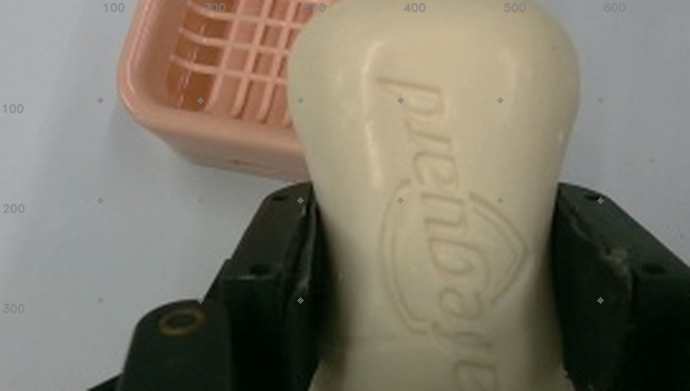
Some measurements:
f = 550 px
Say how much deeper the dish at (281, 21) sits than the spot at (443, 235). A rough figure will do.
The dish at (281, 21) is 10 centimetres farther back.

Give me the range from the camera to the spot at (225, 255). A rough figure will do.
Roughly 19 centimetres from the viewpoint.

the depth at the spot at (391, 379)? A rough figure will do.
8 centimetres.

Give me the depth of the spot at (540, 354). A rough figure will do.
About 8 centimetres.

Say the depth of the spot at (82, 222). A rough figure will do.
That's 20 centimetres.

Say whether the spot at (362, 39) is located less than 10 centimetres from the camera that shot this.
yes

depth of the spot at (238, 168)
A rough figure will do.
The camera is 19 centimetres from the spot at (238, 168).

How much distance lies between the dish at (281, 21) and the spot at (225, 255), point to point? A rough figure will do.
Somewhere around 8 centimetres.

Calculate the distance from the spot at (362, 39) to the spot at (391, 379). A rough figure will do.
About 5 centimetres, straight-line.

